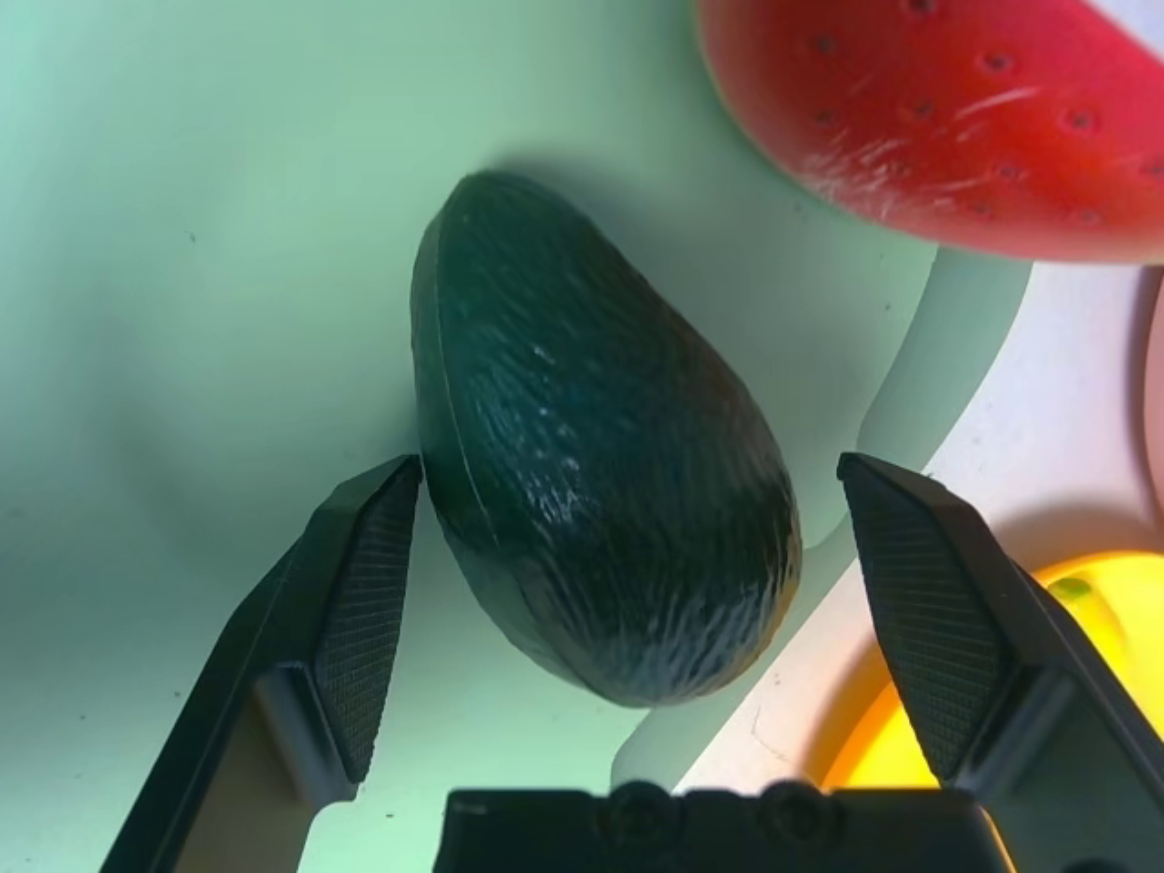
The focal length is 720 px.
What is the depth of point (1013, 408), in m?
0.191
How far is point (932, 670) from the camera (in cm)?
9.3
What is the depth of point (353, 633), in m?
0.097
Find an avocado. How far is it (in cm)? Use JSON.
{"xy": [612, 490], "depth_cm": 11.2}
